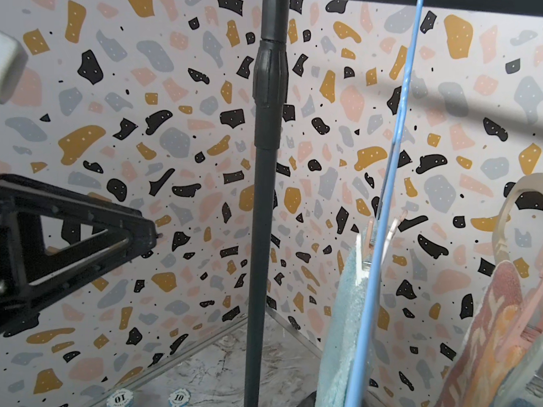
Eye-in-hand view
Distance of the point at column 510, row 283 from camera < 170 millimeters? Yes or no? no
What distance is the point at column 384, row 136 from the camera at? Report lengths in millimeters. No need to be exact. Reply in plain English. Along the camera's viewing axis, the point at column 384, row 136 is 592 millimeters out.
Which of the point at column 5, row 82 and the point at column 291, row 76 is at the greater distance from the camera? Reply in plain English. In this photo, of the point at column 5, row 82 and the point at column 291, row 76, the more distant one is the point at column 291, row 76.
Which is further into the scene, the point at column 438, row 94 or the point at column 179, row 334? Reply in plain English. In terms of distance to the camera, between the point at column 438, row 94 and the point at column 179, row 334 the larger belongs to the point at column 179, row 334.
is the point at column 390, row 99 closer than 700 millimeters to the camera
Yes or no? yes
For the log: distance between the point at column 438, row 94 and the point at column 510, row 283? Report lengths in millimeters. No need to be exact. Reply in plain English. The direct distance between the point at column 438, row 94 and the point at column 510, row 283 works out to 352 millimeters.
